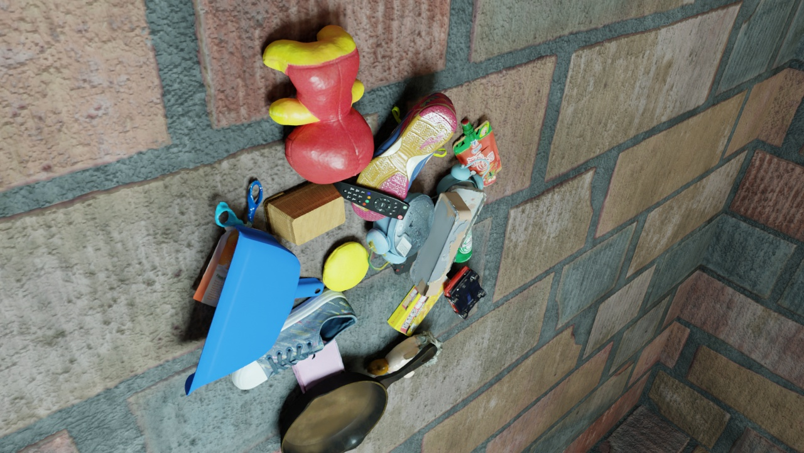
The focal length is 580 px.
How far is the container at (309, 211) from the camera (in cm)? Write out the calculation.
Opposite edges: (268, 227), (343, 199)
Real span ~ 12.0 cm
Span in pixels = sqrt((343 - 268)**2 + (227 - 199)**2) = 80 px
Distance from the camera = focal length * real span / span in pixels = 580 * 12.0 / 80 = 87.0 cm
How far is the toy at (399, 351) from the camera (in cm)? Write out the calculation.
Opposite edges: (368, 364), (441, 349)
Real span ~ 15.9 cm
Span in pixels = sqrt((441 - 368)**2 + (364 - 349)**2) = 75 px
Distance from the camera = focal length * real span / span in pixels = 580 * 15.9 / 75 = 123.0 cm
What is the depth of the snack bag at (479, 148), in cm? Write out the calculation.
Opposite edges: (467, 119), (485, 186)
Real span ~ 13.2 cm
Span in pixels = sqrt((485 - 467)**2 + (186 - 119)**2) = 69 px
Distance from the camera = focal length * real span / span in pixels = 580 * 13.2 / 69 = 111.0 cm
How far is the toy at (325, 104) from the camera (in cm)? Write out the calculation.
Opposite edges: (321, 29), (346, 179)
Real span ~ 20.5 cm
Span in pixels = sqrt((346 - 321)**2 + (179 - 29)**2) = 152 px
Distance from the camera = focal length * real span / span in pixels = 580 * 20.5 / 152 = 78.2 cm
